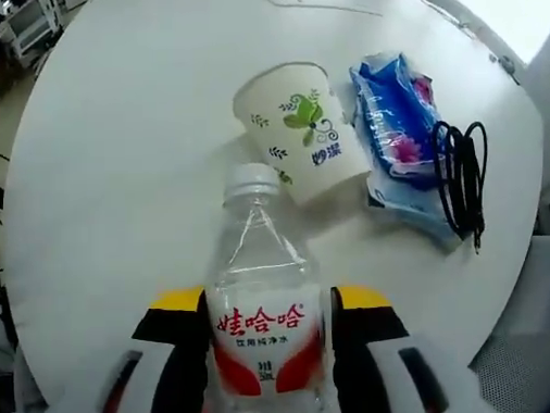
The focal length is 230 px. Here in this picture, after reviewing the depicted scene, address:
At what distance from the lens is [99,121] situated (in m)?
0.165

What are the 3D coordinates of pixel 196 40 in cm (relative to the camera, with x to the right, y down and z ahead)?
(-10.1, -20.9, 22.3)

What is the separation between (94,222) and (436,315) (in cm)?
28.7

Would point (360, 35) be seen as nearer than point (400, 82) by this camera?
No

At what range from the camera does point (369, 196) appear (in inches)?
5.85

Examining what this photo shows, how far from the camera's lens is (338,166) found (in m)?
0.115

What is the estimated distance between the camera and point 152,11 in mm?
259

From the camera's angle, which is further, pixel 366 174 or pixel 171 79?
pixel 171 79

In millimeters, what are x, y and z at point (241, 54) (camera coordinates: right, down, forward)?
(-38, -172, 218)

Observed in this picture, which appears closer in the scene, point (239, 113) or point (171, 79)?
point (239, 113)

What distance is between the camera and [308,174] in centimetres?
11.9

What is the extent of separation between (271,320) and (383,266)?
0.110 meters

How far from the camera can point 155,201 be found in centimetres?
14.9

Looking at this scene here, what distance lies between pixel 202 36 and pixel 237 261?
0.949ft

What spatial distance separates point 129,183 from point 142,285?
77 millimetres

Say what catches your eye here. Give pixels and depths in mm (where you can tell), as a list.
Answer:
- white paper cup (302,132): 117 mm
- clear water bottle (260,257)
- round white table (134,126): 168 mm
- coiled black cable (460,175)
- blue plastic packet (395,132): 174 mm

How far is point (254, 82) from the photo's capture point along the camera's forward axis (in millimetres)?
124

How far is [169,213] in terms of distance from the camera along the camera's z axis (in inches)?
5.80
